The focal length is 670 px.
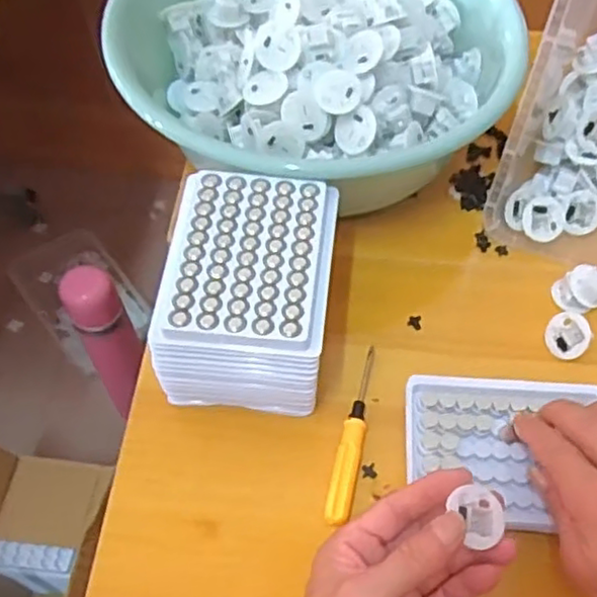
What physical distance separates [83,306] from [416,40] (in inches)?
17.26

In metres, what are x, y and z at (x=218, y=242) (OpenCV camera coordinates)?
(-0.046, -0.030, 0.408)

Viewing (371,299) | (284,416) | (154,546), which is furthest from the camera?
(371,299)

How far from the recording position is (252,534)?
1.288 feet

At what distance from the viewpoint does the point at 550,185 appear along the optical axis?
0.519 meters

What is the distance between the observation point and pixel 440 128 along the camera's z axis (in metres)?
0.505

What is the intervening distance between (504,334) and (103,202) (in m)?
0.833

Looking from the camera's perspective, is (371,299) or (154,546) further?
(371,299)

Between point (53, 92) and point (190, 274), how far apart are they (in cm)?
75.7

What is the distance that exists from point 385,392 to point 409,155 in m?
0.168

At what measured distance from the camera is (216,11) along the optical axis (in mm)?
537

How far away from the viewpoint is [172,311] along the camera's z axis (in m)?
0.381

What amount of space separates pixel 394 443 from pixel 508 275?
0.546 feet

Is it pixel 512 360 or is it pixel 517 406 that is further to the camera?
pixel 512 360

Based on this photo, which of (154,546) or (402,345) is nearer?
(154,546)

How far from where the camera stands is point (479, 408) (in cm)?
41.4

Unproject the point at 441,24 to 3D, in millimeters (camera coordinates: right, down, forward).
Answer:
(115, -210, 559)

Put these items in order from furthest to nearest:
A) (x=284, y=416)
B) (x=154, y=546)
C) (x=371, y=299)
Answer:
(x=371, y=299) > (x=284, y=416) > (x=154, y=546)

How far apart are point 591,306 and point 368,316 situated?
16.1 cm

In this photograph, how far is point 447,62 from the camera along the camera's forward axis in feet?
1.809

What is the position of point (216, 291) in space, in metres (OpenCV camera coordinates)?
(-0.046, -0.001, 0.389)

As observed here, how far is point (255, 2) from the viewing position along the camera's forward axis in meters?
0.549

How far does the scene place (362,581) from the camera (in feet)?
0.978
